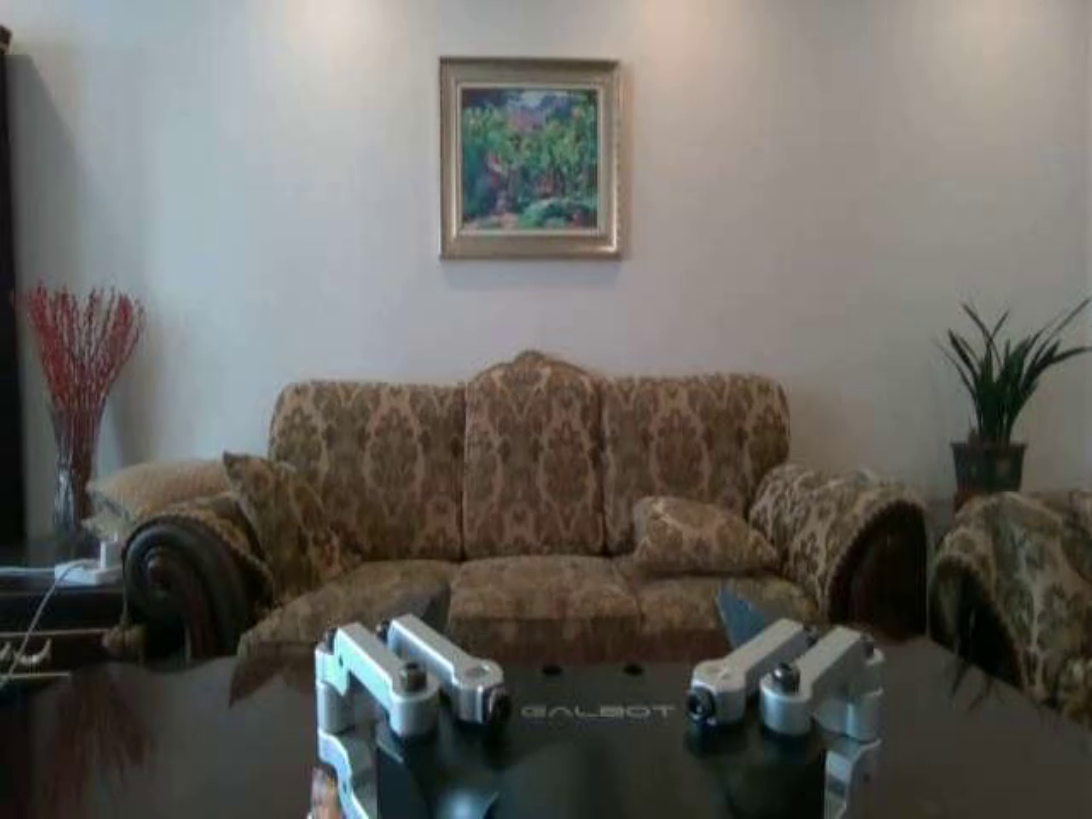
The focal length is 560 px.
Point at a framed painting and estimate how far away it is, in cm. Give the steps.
Location: (529, 127)
Opposite edges: (441, 158), (620, 158)
Size in the image = 620 − 441 = 179 px
Real size ≈ 78.9 cm
Distance from the camera = focal length × real size ÷ size in the image = 560 × 78.9 ÷ 179 = 246.8 cm
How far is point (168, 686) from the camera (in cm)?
101.7
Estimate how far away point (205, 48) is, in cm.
238.2
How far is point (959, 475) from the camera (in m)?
2.40
